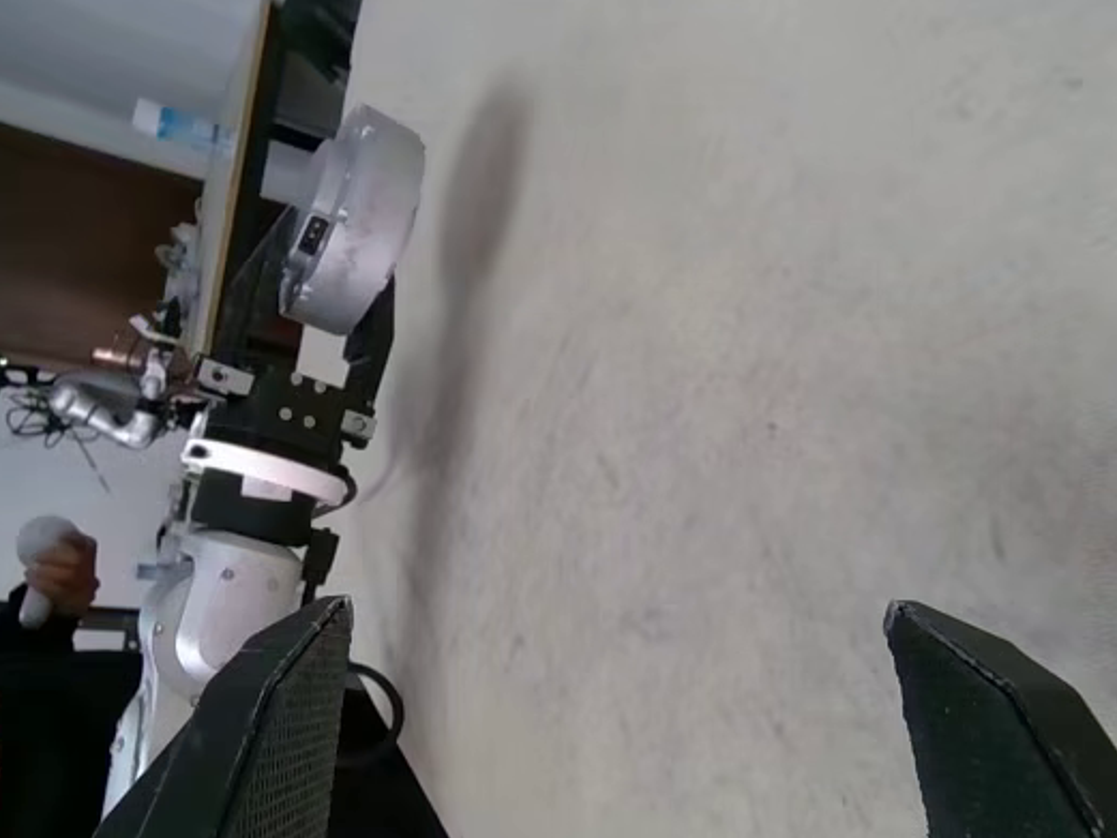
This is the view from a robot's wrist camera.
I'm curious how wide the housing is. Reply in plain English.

About 4.1 centimeters across.

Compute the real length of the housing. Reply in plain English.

It comes to about 8.7 centimeters.

